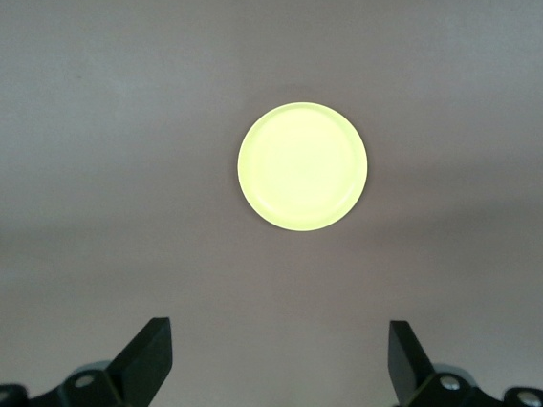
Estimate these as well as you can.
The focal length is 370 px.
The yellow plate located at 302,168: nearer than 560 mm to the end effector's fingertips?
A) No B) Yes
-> B
